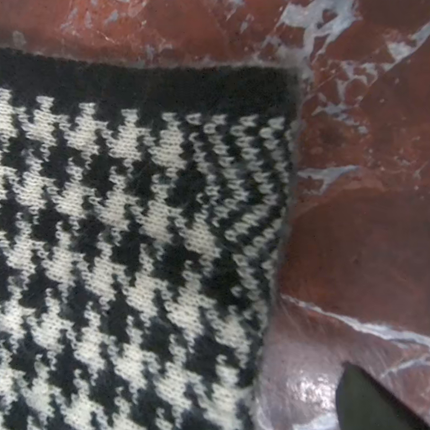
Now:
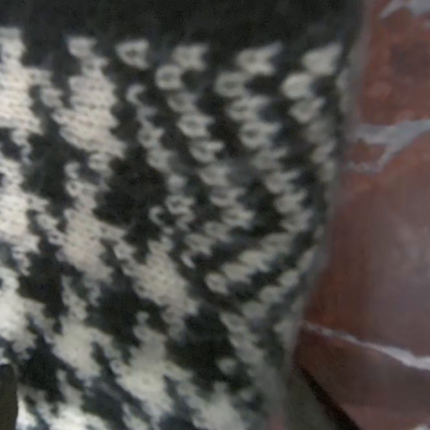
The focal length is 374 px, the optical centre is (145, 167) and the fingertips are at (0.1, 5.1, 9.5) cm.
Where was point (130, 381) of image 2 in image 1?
[177, 315]
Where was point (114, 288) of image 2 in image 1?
[173, 245]
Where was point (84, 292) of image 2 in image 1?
[153, 252]
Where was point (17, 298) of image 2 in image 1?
[109, 263]
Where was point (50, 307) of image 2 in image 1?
[129, 268]
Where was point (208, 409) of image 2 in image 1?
[225, 328]
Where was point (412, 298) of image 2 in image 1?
[351, 279]
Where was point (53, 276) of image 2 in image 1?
[135, 244]
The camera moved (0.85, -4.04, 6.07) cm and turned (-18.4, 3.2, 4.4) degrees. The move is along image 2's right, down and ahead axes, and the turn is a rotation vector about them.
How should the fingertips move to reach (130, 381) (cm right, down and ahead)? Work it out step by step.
In image 1: (177, 315)
Lens distortion: small
Without the rotation = (177, 315) rotated by (18.4, -3.2, -4.4) degrees = (160, 186)
Shift in y = 186 − 381 = -195 px
Pixels from centre = 186 − 167 = 19 px
Depth = (focal length × move down − pixels from centre × move ahead) ÷ shift = (374 × (-4.04) − 19 × 6.07) ÷ (-195) = (-1510.96 − 115.33) ÷ (-195) = -1626.29 ÷ (-195) = 8.3 cm
Right of the camera ≈ -0.3 cm
Down from the camera ≈ 4.4 cm
From the fingertips = (right, down, depth) − fingertips = (-0.3, 4.4, 8.3) − (0.1, 5.1, 9.5) = (-0.4, -0.7, -1.2) cm
Between the fingers? maybe
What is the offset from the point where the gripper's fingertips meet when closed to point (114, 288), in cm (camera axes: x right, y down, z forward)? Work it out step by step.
In image 1: (173, 245)
Lens distortion: small
Without the rotation = (173, 245) rotated by (18.4, -3.2, -4.4) degrees = (153, 122)
Shift in y = 122 − 288 = -166 px
Pixels from centre = 122 − 167 = -45 px
Depth = (focal length × move down − pixels from centre × move ahead) ÷ shift = (374 × (-4.04) − (-45) × 6.07) ÷ (-166) = (-1510.96 − (-273.15)) ÷ (-166) = -1237.81 ÷ (-166) = 7.5 cm
Right of the camera = (x − centre x) × depth ÷ focal length = (114 − 145) × 7.5 ÷ 374 = -0.6 cm
Down from the camera = (y − centre y) × depth ÷ focal length = (288 − 167) × 7.5 ÷ 374 = 2.4 cm
From the fingertips = (right, down, depth) − fingertips = (-0.6, 2.4, 7.5) − (0.1, 5.1, 9.5) = (-0.7, -2.7, -2.0) cm
Between the fingers? no
